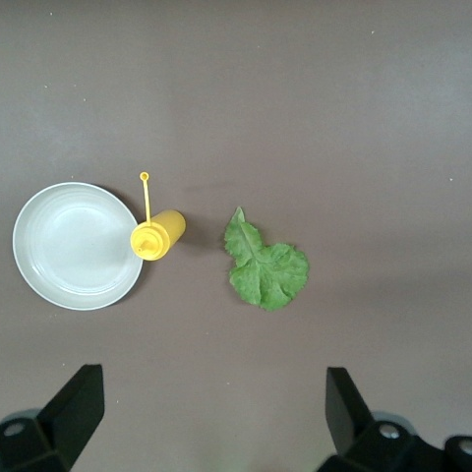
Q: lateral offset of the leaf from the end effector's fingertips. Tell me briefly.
2.1 in right, more or less.

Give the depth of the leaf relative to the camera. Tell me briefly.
Roughly 23.6 in.

